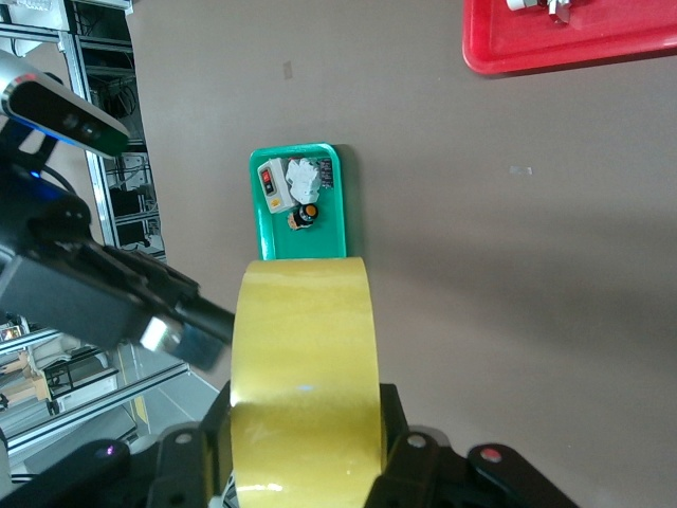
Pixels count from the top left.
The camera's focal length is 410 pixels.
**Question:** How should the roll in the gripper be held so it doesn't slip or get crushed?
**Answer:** Firmly by its sides, without squeezing too hard.

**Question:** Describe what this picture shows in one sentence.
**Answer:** A robot gripper holds a wide roll of yellowish tape above a plain greyish-brown surface, with a green tray of small items and part of a red tray in view.

**Question:** distance camera the green tray seen at (259,229)
(in inches)
**Answer:** 35.3 inches.

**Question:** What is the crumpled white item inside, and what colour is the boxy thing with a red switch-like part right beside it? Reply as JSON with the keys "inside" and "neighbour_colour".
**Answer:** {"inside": "green tray", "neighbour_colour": "white"}

